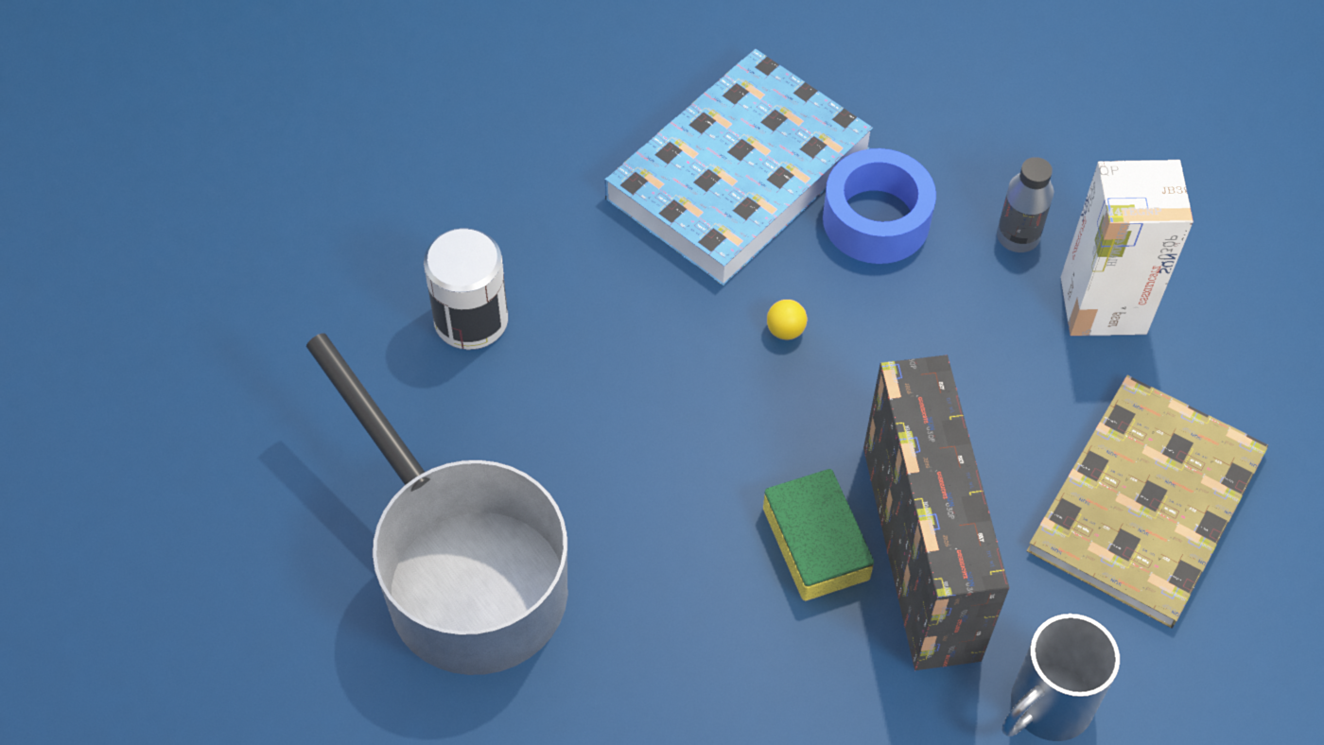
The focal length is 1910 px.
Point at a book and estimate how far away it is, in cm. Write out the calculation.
Location: (1148, 500)
Opposite edges: (1077, 461), (1220, 537)
Span in the image = sqrt((1220 - 1077)^2 + (537 - 461)^2) = 162 px
True span ≈ 14.7 cm
Depth = focal length * true span / span in the image = 1910 * 14.7 / 162 = 173.3 cm
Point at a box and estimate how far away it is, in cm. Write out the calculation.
Location: (933, 513)
Opposite edges: (899, 360), (969, 662)
Span in the image = sqrt((969 - 899)^2 + (662 - 360)^2) = 310 px
True span ≈ 27.7 cm
Depth = focal length * true span / span in the image = 1910 * 27.7 / 310 = 170.7 cm
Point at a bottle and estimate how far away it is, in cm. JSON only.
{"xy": [1026, 206], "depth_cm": 189.8}
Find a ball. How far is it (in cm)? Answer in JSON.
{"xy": [787, 320], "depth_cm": 187.4}
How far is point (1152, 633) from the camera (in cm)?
174.1
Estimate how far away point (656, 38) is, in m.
2.111
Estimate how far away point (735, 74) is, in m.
2.039
